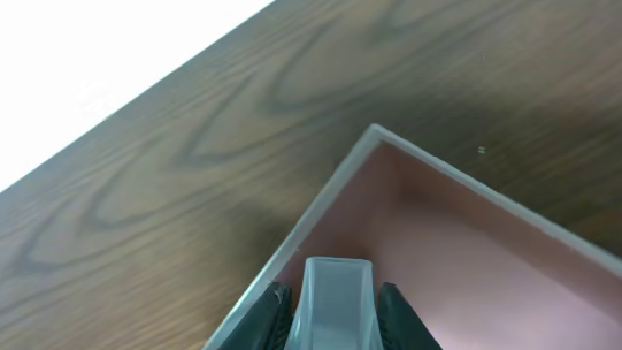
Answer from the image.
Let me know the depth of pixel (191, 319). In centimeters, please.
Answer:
27.7
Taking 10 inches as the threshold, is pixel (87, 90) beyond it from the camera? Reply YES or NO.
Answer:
YES.
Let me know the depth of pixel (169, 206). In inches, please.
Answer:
12.6
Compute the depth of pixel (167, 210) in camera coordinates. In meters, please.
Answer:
0.321
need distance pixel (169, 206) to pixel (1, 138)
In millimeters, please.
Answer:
187
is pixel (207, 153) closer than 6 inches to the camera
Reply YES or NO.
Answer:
NO.
